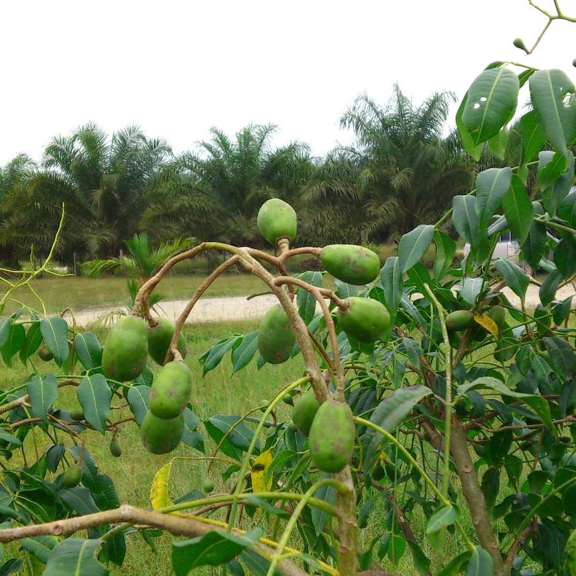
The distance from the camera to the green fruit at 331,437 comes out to 82.8 cm.
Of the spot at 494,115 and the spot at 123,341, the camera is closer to the spot at 123,341.
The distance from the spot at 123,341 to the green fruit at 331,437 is 27.0 cm.
